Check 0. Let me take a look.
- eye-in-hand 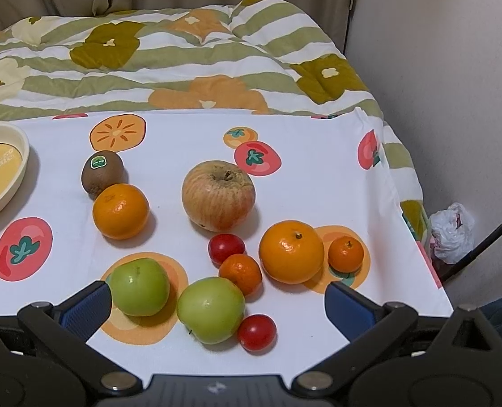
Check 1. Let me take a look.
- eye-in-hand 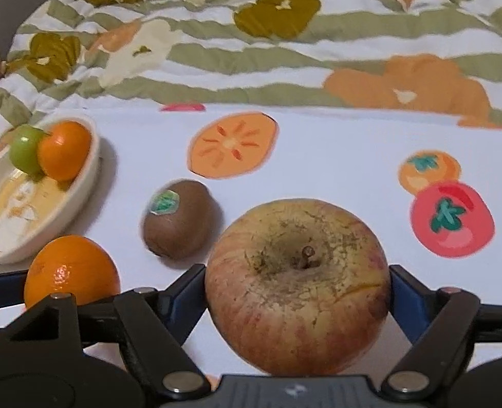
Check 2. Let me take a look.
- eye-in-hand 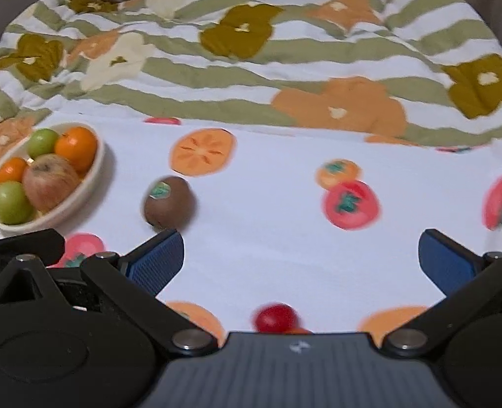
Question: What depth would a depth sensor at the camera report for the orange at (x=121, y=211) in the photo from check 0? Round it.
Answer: approximately 31 centimetres

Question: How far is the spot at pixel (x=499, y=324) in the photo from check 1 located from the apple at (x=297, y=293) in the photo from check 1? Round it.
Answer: approximately 6 centimetres

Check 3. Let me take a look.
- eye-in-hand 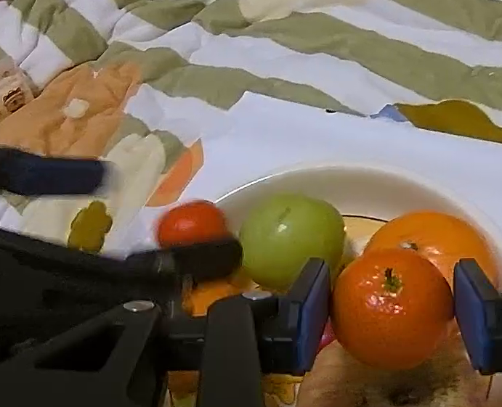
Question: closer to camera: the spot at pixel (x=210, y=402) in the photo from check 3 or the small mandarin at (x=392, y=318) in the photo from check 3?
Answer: the spot at pixel (x=210, y=402) in the photo from check 3

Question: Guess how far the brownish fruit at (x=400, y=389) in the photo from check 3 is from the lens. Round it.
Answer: approximately 18 centimetres

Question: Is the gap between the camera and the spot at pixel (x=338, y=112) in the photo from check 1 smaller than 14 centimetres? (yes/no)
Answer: no

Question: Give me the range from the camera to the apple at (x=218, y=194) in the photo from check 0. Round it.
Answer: approximately 30 centimetres

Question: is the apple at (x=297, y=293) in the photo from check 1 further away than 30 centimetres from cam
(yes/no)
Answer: no

